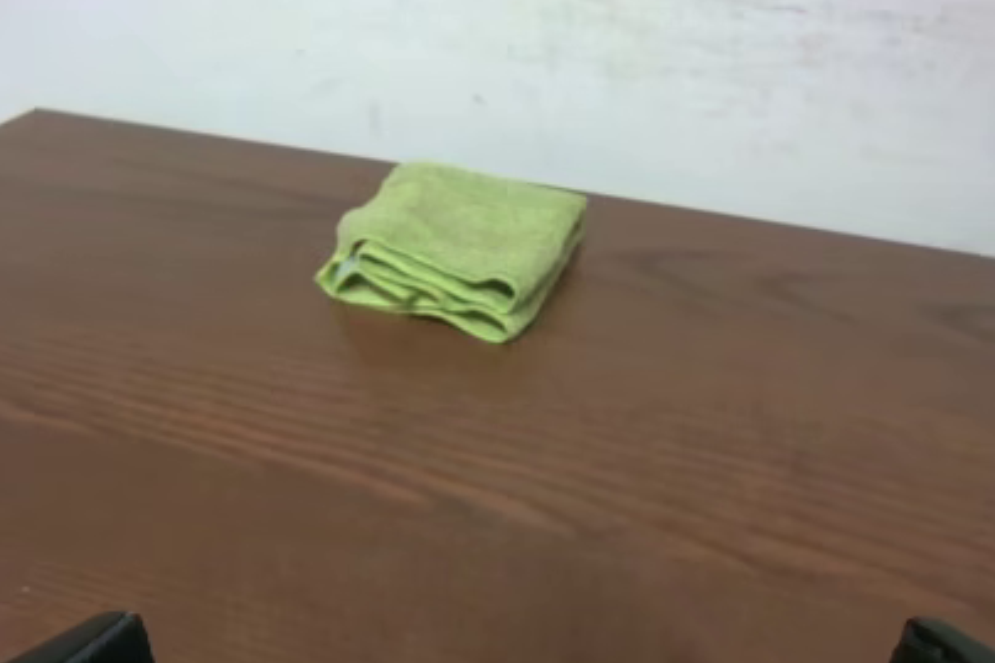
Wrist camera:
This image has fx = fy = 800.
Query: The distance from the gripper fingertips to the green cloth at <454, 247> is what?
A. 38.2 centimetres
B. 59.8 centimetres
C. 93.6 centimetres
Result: A
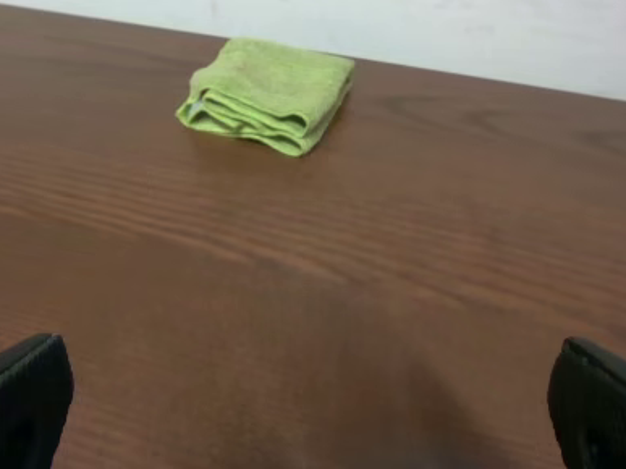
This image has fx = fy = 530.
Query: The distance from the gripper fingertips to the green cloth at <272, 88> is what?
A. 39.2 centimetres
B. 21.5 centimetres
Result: A
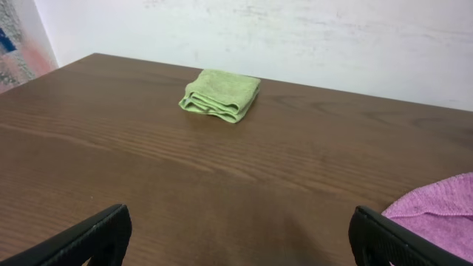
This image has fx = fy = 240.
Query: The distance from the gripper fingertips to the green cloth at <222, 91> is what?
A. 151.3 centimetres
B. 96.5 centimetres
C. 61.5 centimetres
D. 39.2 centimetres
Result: D
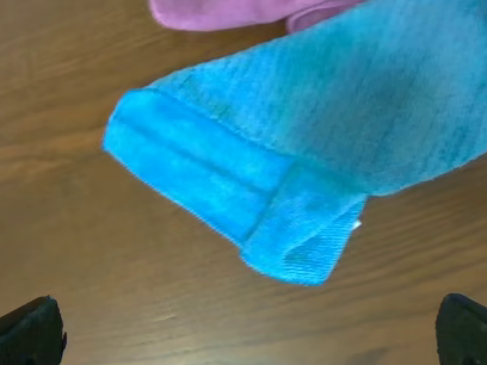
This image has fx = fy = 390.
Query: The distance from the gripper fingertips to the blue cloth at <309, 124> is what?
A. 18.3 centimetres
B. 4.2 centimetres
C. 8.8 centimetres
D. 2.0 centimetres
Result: A
